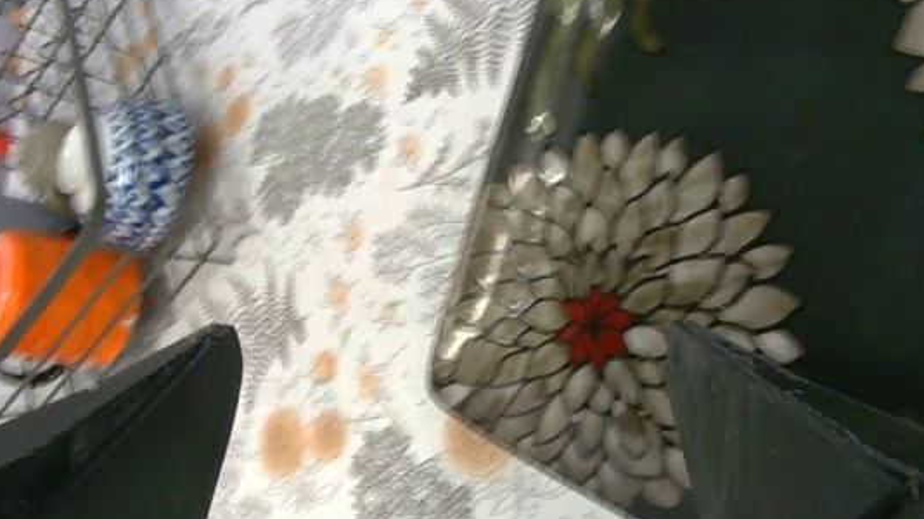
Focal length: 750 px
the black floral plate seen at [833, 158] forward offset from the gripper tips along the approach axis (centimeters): 8.2
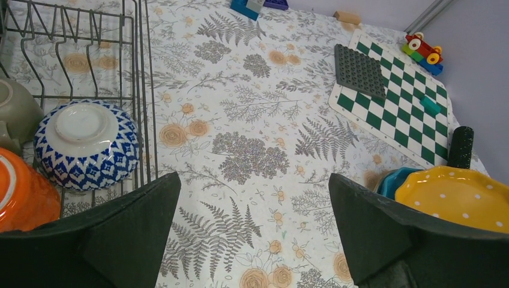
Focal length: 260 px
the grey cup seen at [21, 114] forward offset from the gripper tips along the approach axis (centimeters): 11.9
